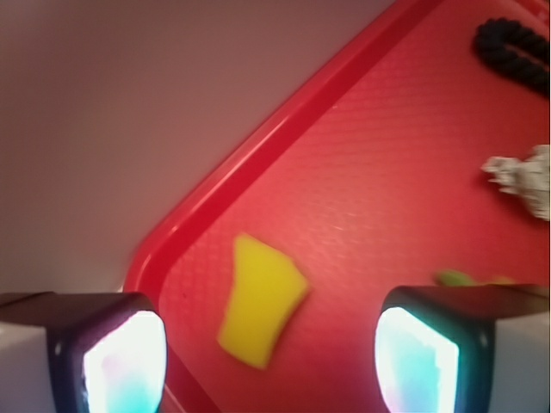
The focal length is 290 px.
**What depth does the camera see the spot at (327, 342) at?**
16.0 centimeters

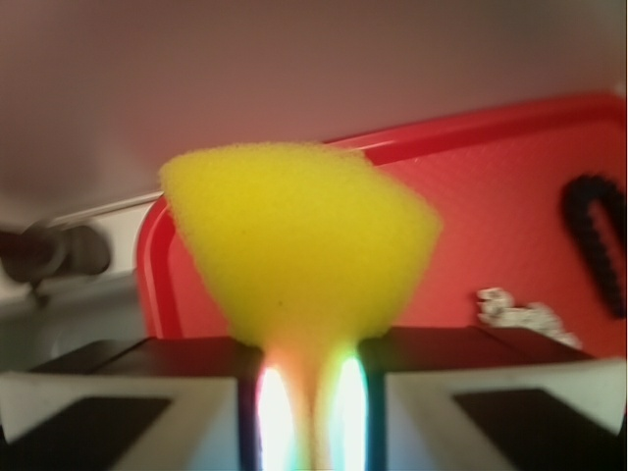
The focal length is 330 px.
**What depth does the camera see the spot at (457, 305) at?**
22.4 centimeters

